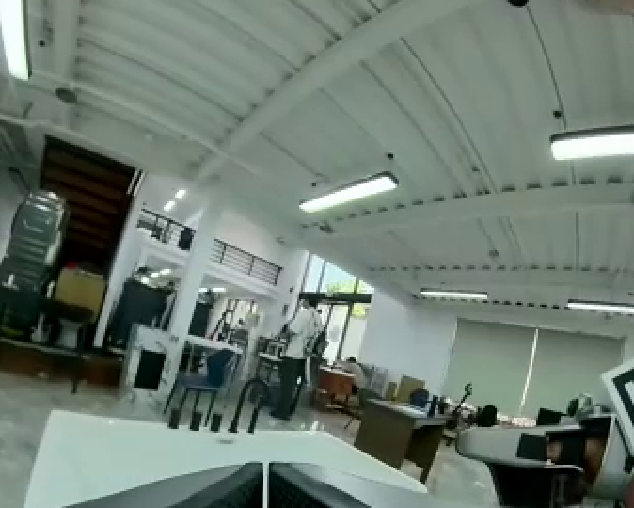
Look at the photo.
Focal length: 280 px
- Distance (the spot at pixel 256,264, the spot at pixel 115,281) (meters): 2.21
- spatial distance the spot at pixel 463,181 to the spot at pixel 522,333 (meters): 3.79
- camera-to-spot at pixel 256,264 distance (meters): 4.56
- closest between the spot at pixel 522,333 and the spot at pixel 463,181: spot at pixel 463,181
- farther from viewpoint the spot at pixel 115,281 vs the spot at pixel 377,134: spot at pixel 115,281
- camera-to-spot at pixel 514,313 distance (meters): 4.75
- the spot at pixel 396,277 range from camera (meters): 5.02
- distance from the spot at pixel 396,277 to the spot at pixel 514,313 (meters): 2.33
